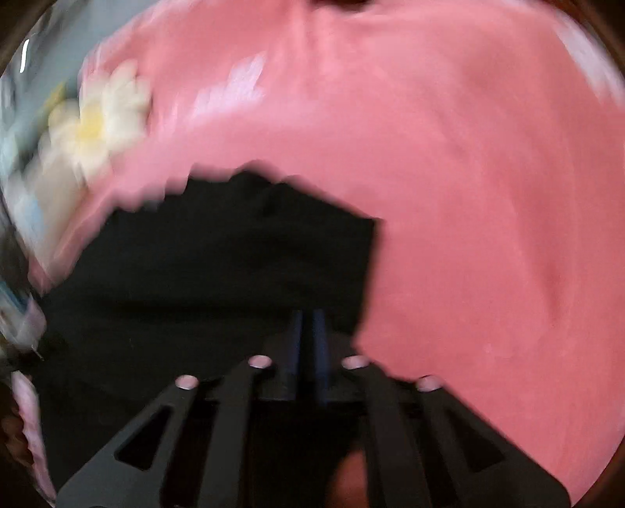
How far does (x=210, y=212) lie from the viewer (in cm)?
15.7

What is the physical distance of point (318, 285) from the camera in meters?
0.128

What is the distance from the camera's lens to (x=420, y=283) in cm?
12.7

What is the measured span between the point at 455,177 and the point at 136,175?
1.712ft

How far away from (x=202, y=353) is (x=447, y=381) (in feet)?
0.432

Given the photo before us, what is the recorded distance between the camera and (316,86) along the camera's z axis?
1.182ft

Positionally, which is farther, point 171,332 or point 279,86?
point 279,86

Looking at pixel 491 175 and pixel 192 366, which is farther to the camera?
pixel 491 175

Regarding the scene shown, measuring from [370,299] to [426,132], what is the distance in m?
0.194

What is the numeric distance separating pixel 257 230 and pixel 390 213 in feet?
0.297

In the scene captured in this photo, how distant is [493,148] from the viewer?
0.150 m

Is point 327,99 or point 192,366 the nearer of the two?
point 192,366

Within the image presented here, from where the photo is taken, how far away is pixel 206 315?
0.423 feet

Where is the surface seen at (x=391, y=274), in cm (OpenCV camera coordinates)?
(4.5, 1.2, 13.2)

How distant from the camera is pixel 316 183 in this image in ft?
0.614

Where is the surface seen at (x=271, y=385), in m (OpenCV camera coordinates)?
(-0.013, 0.043, 0.069)

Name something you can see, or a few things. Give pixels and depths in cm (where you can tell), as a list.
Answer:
- garment (215, 254): 13.5 cm
- white daisy-shaped plush (98, 121)

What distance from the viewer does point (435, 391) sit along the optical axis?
0.194 feet
